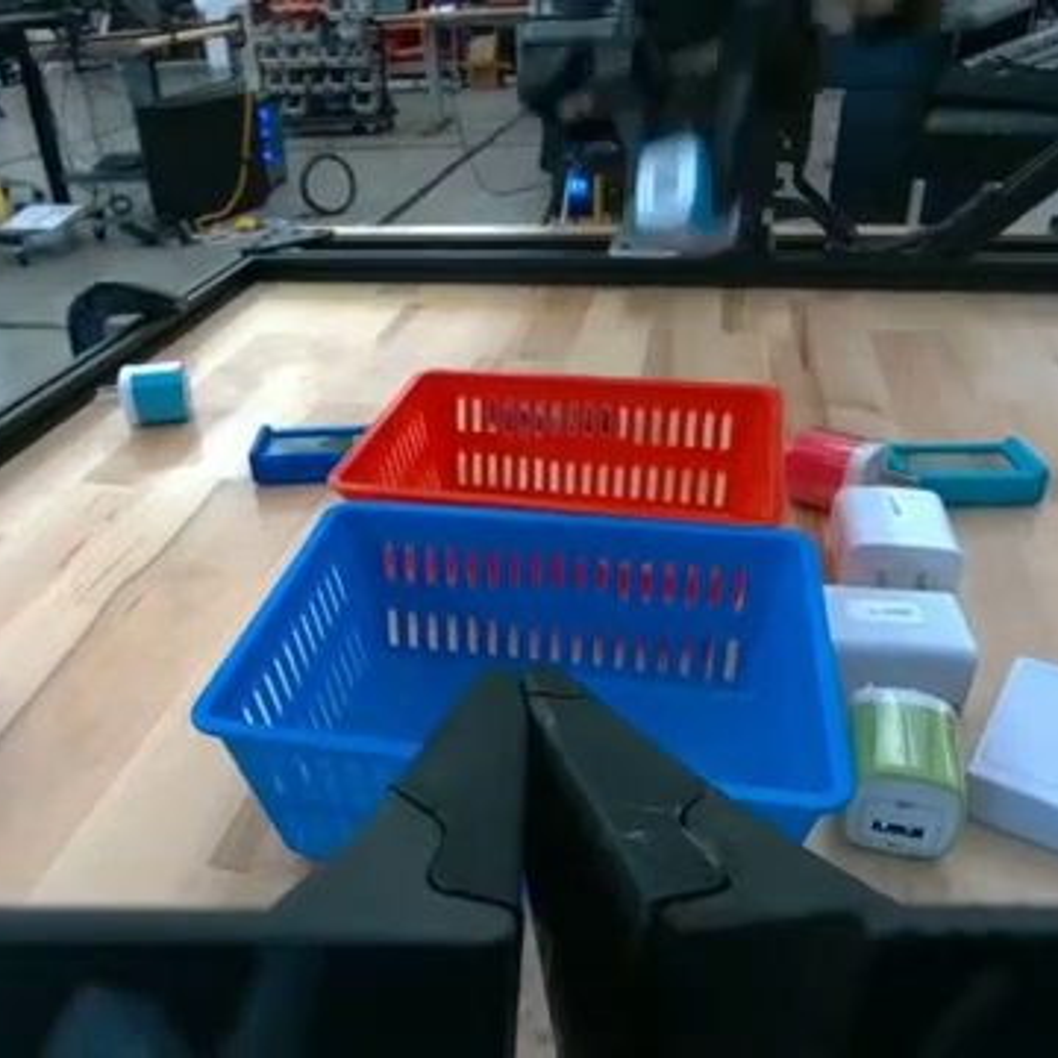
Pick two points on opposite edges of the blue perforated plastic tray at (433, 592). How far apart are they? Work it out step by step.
Real size ≈ 15.6 cm
Edge pixels: (211, 685), (830, 658)
Size in pixels = √((830 − 211)² + (685 − 658)²) = 620 px
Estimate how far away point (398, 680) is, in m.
0.325
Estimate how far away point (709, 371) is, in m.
0.546
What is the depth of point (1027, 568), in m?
0.360
